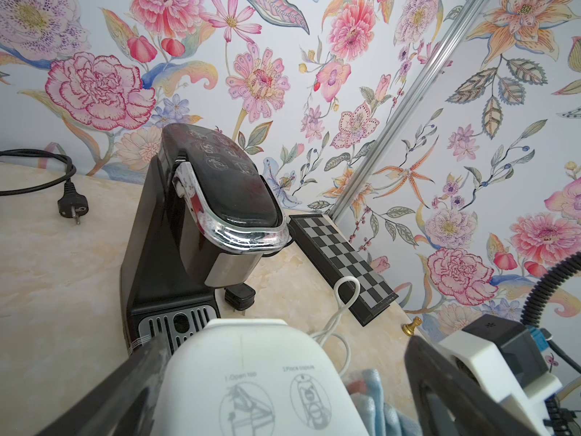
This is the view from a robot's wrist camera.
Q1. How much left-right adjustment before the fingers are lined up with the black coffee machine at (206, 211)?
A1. left by 6.5 cm

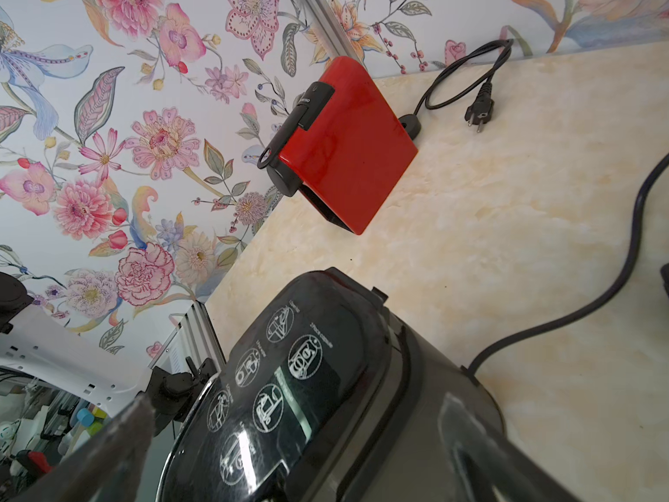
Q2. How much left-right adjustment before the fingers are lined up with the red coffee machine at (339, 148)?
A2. right by 6.5 cm

